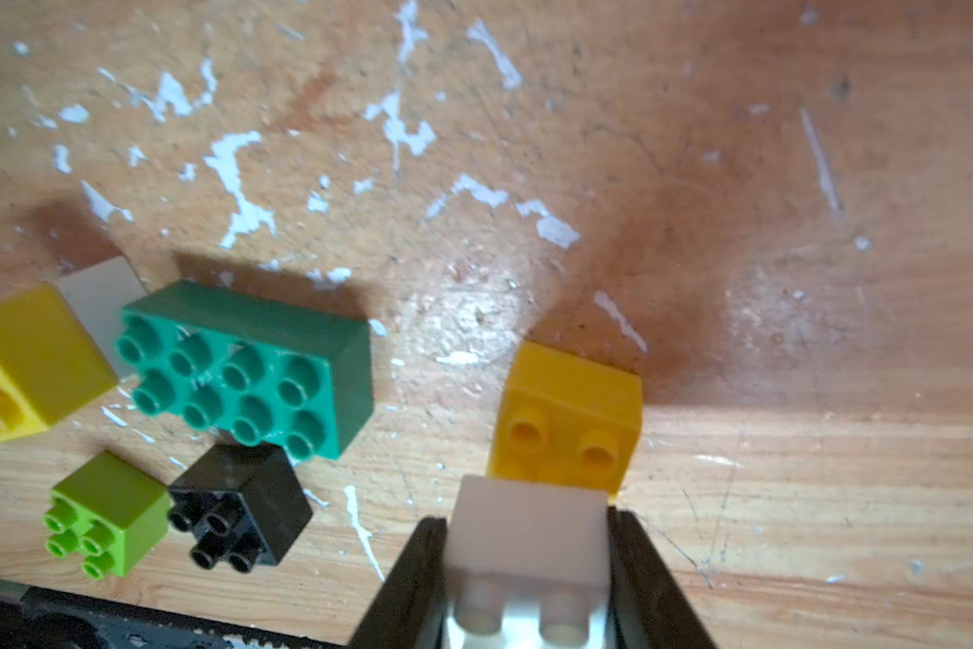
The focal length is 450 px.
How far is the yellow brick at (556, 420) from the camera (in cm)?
10.1
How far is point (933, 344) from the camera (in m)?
0.095
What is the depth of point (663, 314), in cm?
10.6
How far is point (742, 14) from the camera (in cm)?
8.1
